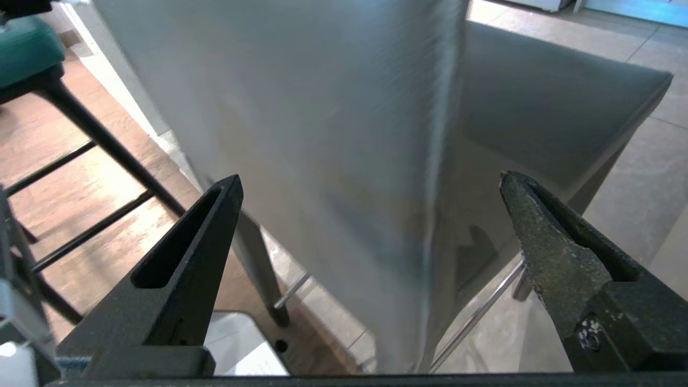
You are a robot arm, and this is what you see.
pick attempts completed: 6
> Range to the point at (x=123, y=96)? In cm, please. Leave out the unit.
156.3
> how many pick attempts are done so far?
6 pick attempts
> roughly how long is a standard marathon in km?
About 42.2 km
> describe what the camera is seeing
A close-up of a grey seat with a backrest between two black gripper fingers, with a teal-topped seat on dark legs off to the left and the floor below.
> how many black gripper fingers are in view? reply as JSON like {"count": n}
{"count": 2}
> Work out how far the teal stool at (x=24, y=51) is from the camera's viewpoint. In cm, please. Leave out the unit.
58.0
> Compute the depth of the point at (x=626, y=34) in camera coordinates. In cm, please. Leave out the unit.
142.6
